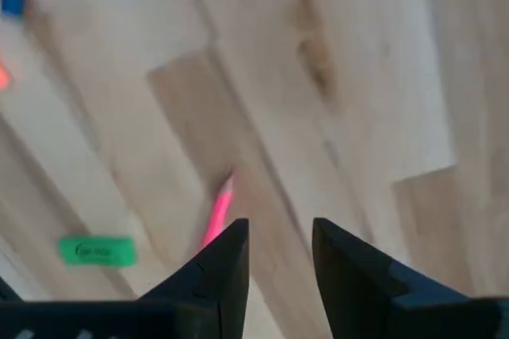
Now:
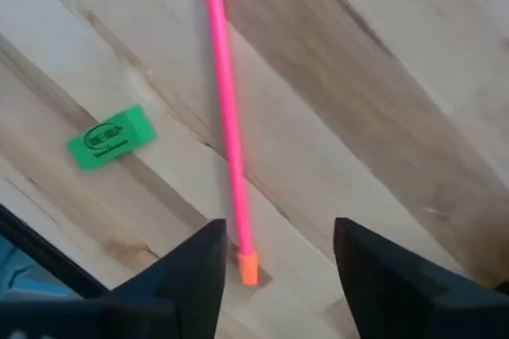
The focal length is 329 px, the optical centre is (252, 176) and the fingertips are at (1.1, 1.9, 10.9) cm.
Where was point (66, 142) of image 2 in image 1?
[57, 238]
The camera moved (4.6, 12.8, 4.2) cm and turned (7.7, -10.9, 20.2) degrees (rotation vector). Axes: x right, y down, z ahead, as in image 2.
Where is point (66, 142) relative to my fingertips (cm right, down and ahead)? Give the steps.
Match in image 1: (57, 238)
Lens distortion: small
Corrected for the turn = (57, 238) rotated by (-7.7, 10.9, -20.2) degrees = (165, 329)
Shift in y = 329 - 142 = 187 px
Pixels from centre = 329 - 176 = 153 px
Depth = (focal length * move down - pixels from centre * move ahead) / shift = (329 * 12.8 - 153 * 4.2) / 187 = (4211.2 - 642.6) / 187 = 3568.6 / 187 = 19.1 cm
Right of the camera = (x - centre x) * depth / focal length = (66 - 252) * 19.1 / 329 = -10.8 cm
Down from the camera = (y - centre y) * depth / focal length = (142 - 176) * 19.1 / 329 = -2.0 cm
Offset = (right, down, depth) - fingertips = (-10.8, -2.0, 19.1) - (1.1, 1.9, 10.9) = (-11.9, -3.9, 8.2) cm
Between the fingers? no
